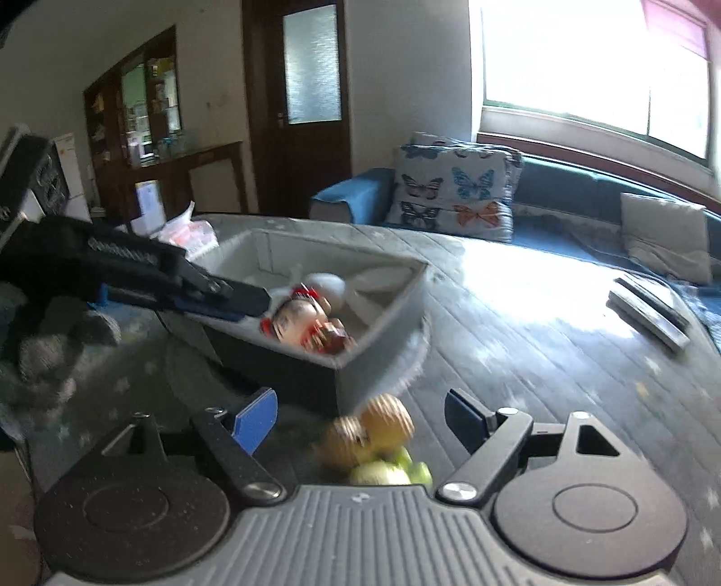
<question>Looking at this photo, what's the depth of the point at 539,283?</question>
<answer>~0.46 metres</answer>
<question>Using depth, how far is the point at 640,220 from the point at 236,152?</question>
<answer>~2.77 metres</answer>
<question>For this image, determine the depth of the point at 640,220.</question>
<answer>~1.26 metres</answer>
<question>Please report the distance between the lens and the point at 401,214.</question>
<answer>~1.59 metres</answer>
<question>Is the point at 528,112 nearer than 1 metre to the camera or not?</question>
<answer>no</answer>
<question>Please tell me the depth of the point at 314,55 as seen from the camera.</question>
<answer>~1.99 metres</answer>
<question>Tell me the distance between the camera and the point at 573,104.</question>
<answer>~1.79 metres</answer>
<question>Taking depth into account, what's the distance between the point at 401,214 and the point at 314,55?</question>
<answer>~1.63 metres</answer>
